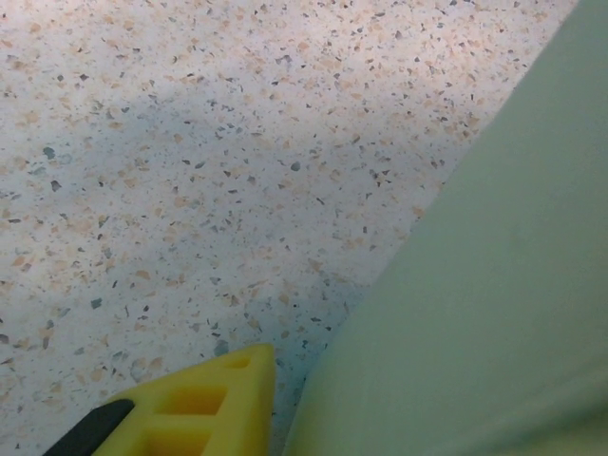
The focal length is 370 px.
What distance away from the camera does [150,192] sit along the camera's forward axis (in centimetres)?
11.8

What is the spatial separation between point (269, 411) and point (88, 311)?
0.207 feet

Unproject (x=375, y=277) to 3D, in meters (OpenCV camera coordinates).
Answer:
(0.023, 0.016, 0.118)

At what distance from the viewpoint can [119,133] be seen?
0.123 metres

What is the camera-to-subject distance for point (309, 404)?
0.099m

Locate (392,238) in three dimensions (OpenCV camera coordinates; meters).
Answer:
(0.029, 0.004, 0.123)

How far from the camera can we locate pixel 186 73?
13.2cm

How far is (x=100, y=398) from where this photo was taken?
10.1 cm

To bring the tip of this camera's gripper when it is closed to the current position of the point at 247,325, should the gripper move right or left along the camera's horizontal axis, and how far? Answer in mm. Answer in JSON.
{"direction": "left", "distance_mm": 18}

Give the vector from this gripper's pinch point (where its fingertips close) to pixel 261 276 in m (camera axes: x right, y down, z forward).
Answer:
(-0.014, -0.019, 0.022)

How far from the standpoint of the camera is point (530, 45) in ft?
0.501

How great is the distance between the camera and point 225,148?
125mm

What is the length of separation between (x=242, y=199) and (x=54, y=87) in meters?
0.076

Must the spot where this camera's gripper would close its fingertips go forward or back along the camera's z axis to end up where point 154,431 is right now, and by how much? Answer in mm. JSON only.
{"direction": "back", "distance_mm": 36}

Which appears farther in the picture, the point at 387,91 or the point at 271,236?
the point at 387,91

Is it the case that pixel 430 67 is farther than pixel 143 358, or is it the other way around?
pixel 430 67

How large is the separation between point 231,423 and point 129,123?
0.105 meters

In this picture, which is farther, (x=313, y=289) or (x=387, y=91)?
(x=387, y=91)

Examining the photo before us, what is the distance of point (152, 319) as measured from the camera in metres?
0.108

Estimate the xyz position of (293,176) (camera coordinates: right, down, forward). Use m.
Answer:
(-0.004, -0.017, 0.125)

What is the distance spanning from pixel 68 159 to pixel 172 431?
99 mm

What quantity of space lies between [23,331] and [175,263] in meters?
0.045

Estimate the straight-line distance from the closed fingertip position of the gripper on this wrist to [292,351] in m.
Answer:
0.017

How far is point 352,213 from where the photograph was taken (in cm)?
12.4
